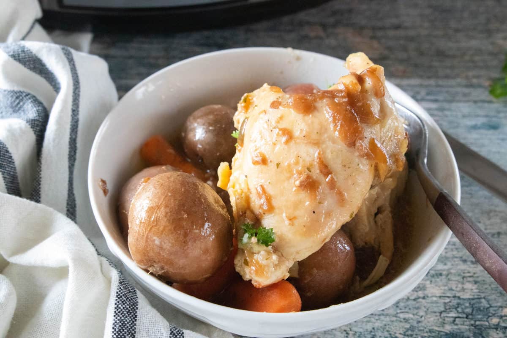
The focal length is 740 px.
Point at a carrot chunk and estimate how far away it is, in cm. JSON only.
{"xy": [263, 297], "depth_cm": 32.3}
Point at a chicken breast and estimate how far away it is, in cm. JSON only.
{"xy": [309, 164], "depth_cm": 30.8}
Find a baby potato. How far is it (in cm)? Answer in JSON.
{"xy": [179, 228], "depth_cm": 30.6}
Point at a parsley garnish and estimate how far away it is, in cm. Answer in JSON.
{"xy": [258, 233], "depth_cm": 31.0}
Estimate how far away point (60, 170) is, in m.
0.372
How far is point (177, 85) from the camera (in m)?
0.405
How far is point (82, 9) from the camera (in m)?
0.480
